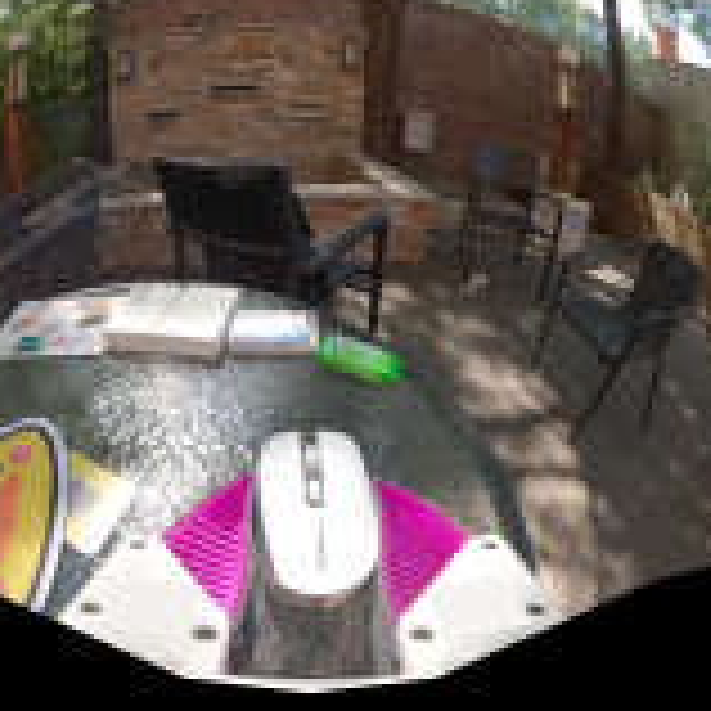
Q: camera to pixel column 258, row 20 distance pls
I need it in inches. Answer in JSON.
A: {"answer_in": 108.6}
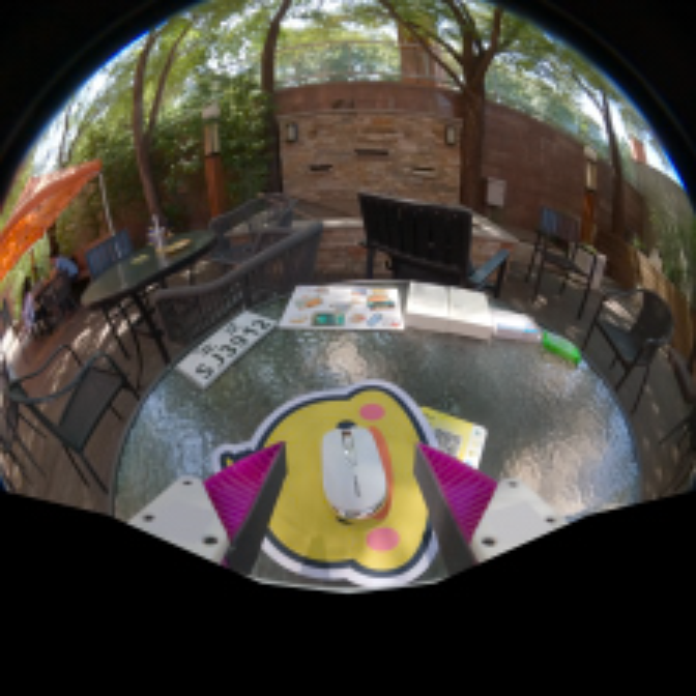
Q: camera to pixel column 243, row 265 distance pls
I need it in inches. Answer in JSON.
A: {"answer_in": 24.9}
